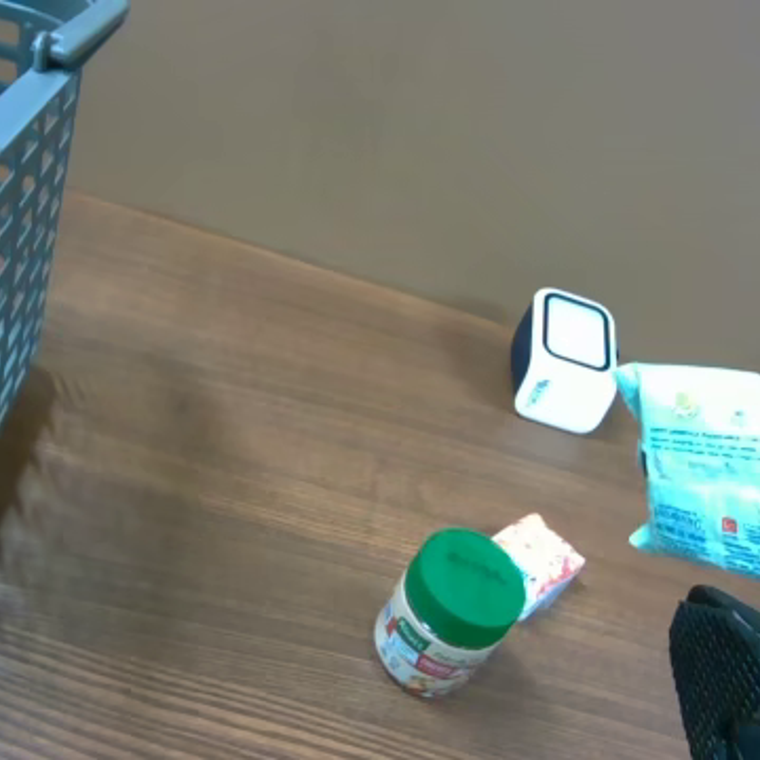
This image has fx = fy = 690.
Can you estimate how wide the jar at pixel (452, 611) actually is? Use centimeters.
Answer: Close to 6.1 cm.
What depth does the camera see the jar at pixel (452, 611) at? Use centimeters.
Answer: About 36.8 cm.
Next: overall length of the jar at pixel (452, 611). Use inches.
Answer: It's 3.9 in long.
